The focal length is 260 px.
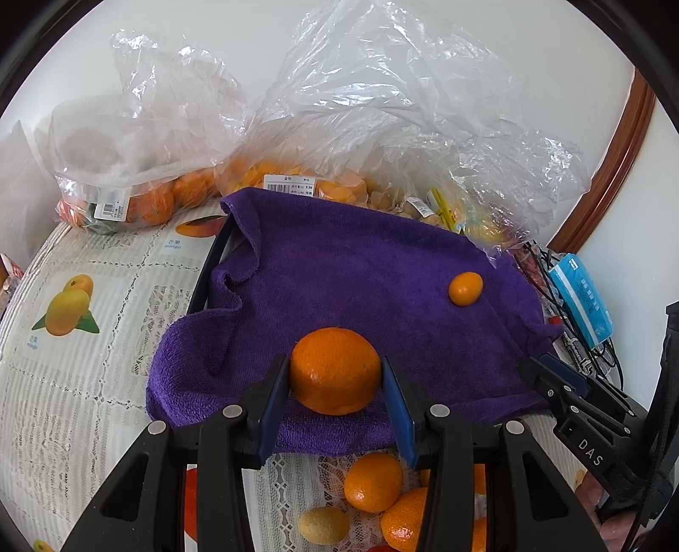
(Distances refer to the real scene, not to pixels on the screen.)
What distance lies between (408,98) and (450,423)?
5.24 inches

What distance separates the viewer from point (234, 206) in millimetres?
205

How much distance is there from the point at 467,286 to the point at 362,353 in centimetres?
17.7

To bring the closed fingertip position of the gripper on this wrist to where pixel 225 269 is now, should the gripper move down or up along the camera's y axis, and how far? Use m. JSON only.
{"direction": "up", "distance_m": 0.053}

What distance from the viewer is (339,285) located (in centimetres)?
22.2

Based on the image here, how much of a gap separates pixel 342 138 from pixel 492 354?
0.25m

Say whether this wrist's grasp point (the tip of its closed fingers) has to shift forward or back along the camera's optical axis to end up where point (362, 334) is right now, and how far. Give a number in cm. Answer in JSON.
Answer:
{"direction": "forward", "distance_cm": 6.5}

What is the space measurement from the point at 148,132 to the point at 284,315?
0.18m

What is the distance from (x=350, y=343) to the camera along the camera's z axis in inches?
4.30

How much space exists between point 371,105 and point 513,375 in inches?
10.03

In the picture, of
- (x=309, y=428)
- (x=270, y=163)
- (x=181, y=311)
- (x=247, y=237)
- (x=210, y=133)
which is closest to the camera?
(x=309, y=428)

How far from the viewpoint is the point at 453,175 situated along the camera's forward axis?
0.23 m

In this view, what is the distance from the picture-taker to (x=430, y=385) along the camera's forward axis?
18.0 cm

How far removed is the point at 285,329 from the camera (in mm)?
179

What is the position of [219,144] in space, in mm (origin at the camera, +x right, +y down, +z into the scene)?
(-74, -96, 134)

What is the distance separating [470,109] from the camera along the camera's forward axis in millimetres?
84

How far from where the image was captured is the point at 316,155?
221mm

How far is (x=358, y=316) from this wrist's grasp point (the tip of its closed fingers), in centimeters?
7.9

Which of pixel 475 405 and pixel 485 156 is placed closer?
pixel 475 405

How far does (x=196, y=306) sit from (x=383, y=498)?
151 mm

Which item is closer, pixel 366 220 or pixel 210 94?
pixel 210 94

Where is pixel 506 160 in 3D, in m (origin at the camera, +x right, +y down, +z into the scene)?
(0.141, -0.111, 0.160)

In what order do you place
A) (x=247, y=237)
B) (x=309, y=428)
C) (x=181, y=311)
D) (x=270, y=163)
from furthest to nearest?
(x=270, y=163)
(x=247, y=237)
(x=181, y=311)
(x=309, y=428)

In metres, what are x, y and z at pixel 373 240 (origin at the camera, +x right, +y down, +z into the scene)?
(0.041, -0.058, 0.277)

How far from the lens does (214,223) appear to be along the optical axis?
0.790 ft

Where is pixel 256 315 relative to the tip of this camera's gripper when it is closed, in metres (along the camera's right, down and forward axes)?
(-0.056, -0.020, 0.049)

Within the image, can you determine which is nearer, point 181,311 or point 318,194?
point 181,311
